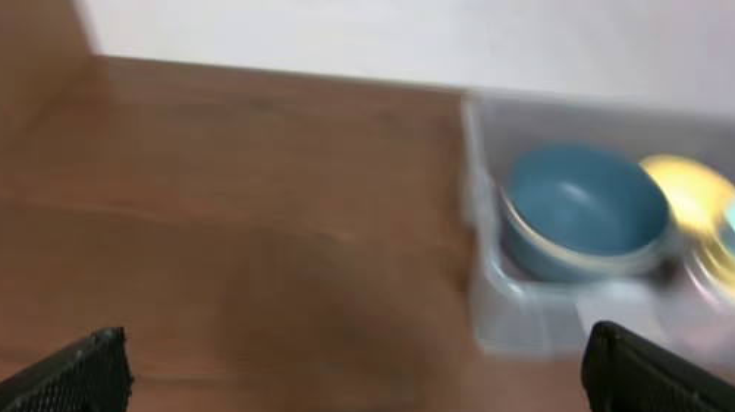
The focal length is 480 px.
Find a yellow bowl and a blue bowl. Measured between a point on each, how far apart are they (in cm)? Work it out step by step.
Yellow bowl: at (700, 192), depth ≈ 55.9 cm
Blue bowl: at (589, 201), depth ≈ 54.8 cm
Difference across the image ≈ 14.0 cm
Depth difference = 55.9 - 54.8 = 1.1 cm
Distance = √(difference across the image² + depth difference²) = √(14.0² + 1.1²) = 14.0 cm
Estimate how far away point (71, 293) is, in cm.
50.9
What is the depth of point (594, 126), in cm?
55.2
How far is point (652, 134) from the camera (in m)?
0.552
